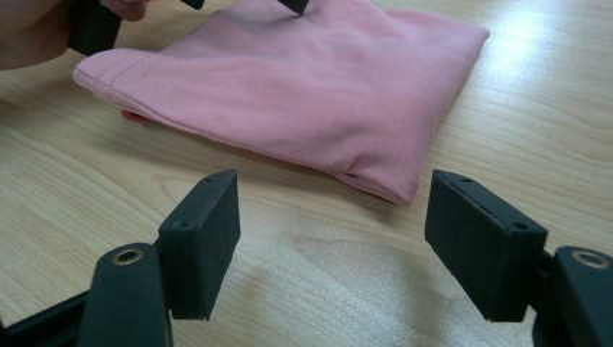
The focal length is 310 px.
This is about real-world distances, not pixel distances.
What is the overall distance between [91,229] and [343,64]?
137 millimetres

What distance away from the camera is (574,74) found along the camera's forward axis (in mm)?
185

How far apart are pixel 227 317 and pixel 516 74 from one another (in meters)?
0.205

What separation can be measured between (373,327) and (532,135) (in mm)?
124

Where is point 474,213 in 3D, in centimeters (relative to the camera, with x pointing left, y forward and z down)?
(-4.1, 7.5, 0.9)

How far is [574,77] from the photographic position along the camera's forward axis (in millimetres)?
182

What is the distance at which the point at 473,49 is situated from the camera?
7.16 inches

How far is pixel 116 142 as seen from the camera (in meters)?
0.163

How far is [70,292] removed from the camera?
11.2cm

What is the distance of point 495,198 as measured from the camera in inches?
3.03

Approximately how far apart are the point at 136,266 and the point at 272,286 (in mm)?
58

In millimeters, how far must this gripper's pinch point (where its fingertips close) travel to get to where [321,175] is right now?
30

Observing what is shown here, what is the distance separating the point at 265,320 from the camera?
103mm

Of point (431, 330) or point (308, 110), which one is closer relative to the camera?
point (431, 330)

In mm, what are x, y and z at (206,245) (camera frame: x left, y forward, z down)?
(22, 71, 16)

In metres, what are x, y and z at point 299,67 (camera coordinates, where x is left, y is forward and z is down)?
(0.003, 0.155, -0.053)

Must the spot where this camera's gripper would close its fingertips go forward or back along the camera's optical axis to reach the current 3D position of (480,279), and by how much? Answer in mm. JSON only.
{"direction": "back", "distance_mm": 39}

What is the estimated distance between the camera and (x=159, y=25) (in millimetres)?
258

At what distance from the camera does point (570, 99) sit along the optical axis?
169 millimetres

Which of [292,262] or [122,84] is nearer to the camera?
[292,262]

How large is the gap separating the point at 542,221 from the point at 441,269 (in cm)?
4.8

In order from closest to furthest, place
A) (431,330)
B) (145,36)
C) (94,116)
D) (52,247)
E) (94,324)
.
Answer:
(94,324) < (431,330) < (52,247) < (94,116) < (145,36)

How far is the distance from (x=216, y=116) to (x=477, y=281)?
11.3 centimetres

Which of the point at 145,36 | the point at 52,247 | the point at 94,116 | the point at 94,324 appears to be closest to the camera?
the point at 94,324

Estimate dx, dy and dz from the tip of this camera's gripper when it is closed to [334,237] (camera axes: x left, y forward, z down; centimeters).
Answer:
(-0.2, 0.9, 1.6)

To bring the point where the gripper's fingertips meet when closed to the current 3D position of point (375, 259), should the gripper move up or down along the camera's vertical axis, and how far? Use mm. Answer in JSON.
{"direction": "down", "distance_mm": 23}

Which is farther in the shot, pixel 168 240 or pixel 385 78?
pixel 385 78
